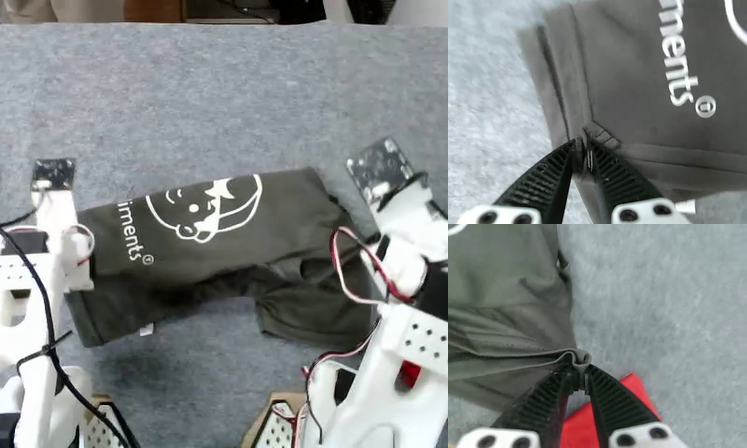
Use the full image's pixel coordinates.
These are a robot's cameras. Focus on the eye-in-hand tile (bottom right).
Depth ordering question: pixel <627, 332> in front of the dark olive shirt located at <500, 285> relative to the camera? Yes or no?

No.

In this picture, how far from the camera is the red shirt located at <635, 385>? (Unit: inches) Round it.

Approximately 11 inches.

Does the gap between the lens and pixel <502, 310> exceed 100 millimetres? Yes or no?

Yes.

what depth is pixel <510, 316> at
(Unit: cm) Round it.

Approximately 21 centimetres.

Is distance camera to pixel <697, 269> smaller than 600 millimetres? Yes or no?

Yes.

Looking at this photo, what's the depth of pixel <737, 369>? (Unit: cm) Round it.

Approximately 37 centimetres.

